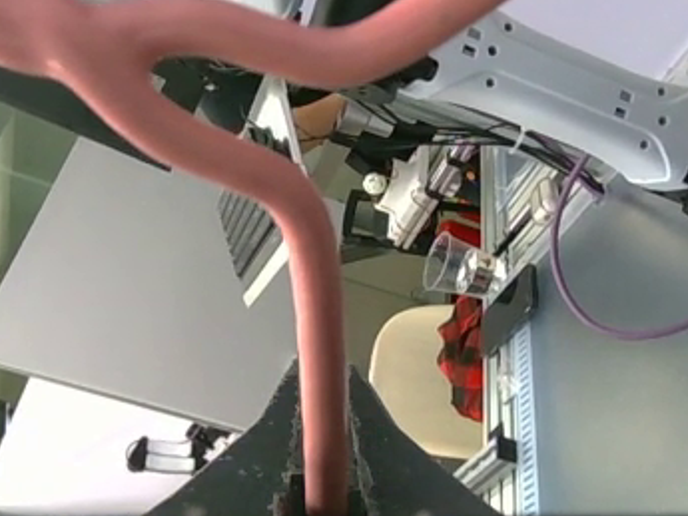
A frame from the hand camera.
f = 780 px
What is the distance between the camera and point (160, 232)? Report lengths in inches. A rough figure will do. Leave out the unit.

100

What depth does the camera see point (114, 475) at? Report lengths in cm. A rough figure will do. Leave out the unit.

312

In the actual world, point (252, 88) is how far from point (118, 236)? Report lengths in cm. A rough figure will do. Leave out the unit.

169

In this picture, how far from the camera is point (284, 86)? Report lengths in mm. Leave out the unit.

852

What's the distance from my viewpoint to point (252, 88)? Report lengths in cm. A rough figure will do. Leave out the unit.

92

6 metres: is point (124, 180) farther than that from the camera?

No

